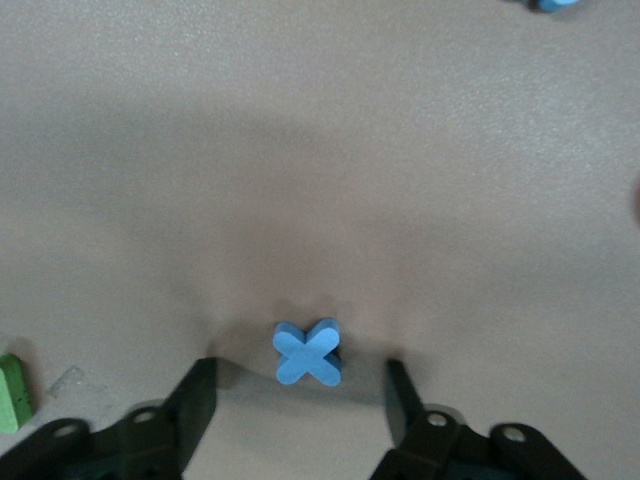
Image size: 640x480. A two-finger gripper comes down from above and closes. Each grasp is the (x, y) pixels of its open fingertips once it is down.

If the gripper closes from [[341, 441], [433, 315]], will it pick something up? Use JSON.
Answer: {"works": false, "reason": "misses"}

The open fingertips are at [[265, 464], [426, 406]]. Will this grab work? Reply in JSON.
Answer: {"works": false, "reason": "misses"}

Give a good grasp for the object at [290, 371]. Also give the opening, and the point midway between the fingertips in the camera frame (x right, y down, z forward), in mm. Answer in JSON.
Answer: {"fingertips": [[246, 347], [369, 347]], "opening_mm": 46, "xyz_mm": [-6, 39, 144]}

